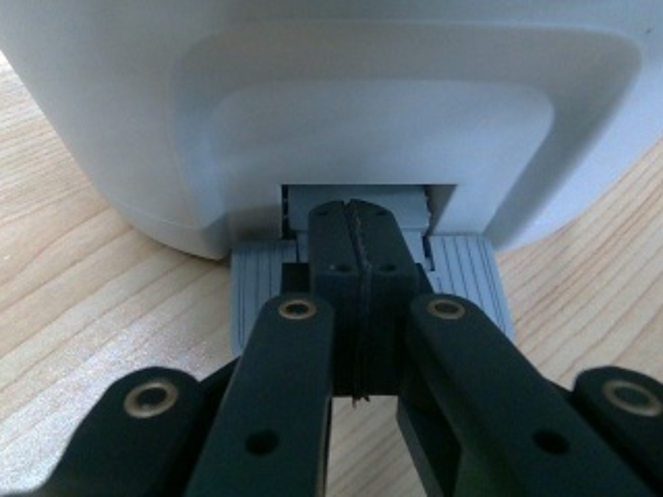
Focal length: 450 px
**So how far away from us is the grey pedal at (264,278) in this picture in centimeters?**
It's 10.2 cm away.

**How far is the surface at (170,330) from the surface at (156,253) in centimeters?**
That's roughly 2.4 cm.

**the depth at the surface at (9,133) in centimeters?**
It's about 14.7 cm away.

